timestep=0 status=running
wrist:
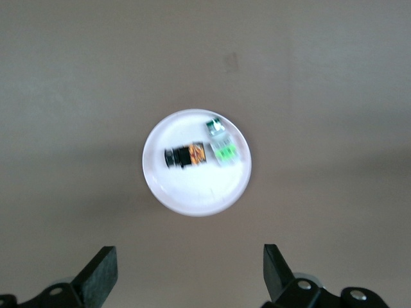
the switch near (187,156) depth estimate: 41.0 cm
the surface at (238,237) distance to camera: 46.7 cm
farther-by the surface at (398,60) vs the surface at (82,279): 28.5 cm
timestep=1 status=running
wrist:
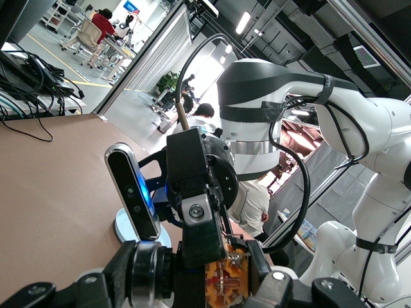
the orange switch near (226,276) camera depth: 13.2 cm
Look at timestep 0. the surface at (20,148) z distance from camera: 44.1 cm
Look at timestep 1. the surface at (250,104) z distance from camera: 36.9 cm
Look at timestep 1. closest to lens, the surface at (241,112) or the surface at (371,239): the surface at (241,112)
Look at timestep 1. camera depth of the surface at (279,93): 37.1 cm
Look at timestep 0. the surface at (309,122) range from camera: 42.2 cm
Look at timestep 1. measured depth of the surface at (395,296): 55.9 cm
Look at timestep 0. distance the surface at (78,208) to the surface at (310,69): 48.0 cm
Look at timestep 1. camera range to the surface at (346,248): 66.0 cm
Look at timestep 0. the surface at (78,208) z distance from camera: 46.2 cm
